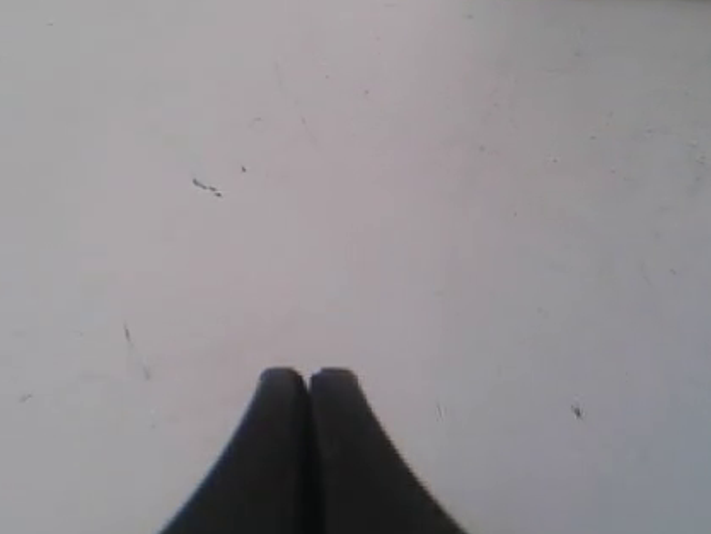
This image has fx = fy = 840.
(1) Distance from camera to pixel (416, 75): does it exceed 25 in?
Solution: No.
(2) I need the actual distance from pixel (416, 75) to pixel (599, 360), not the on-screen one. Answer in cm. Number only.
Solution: 15.1
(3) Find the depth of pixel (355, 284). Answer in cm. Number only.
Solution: 28.2
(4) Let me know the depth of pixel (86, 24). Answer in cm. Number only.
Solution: 37.0
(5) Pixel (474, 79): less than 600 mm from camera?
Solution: Yes.
